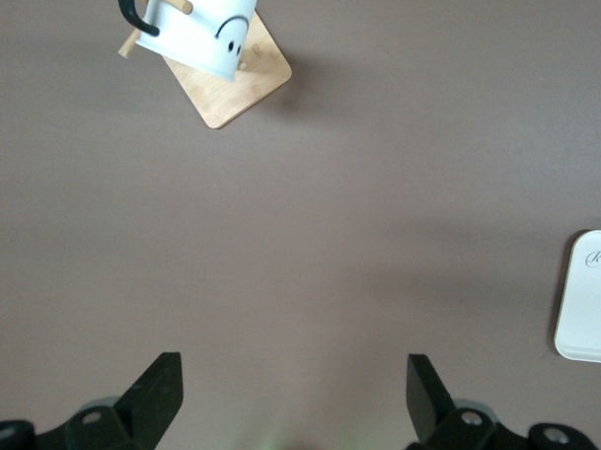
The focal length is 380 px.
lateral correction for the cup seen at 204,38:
left
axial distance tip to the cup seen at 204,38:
0.174 metres
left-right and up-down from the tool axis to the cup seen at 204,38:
left 0.086 metres / up 0.208 metres
